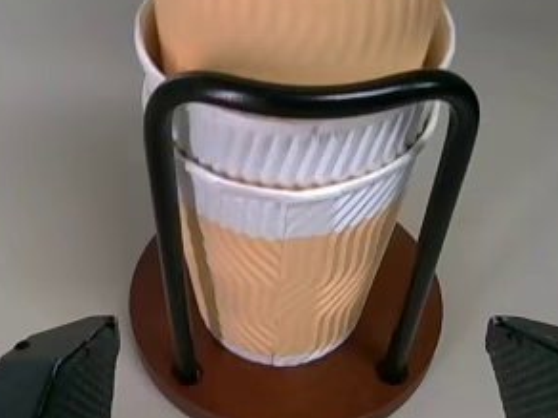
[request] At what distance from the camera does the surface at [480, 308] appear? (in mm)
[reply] 261 mm
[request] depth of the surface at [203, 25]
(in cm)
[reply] 14.7 cm
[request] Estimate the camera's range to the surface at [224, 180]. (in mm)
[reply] 166 mm
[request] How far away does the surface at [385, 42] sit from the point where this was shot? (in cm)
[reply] 14.7 cm
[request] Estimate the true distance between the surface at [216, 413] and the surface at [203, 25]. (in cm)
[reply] 11.7 cm
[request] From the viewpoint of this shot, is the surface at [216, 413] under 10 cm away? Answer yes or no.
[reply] no
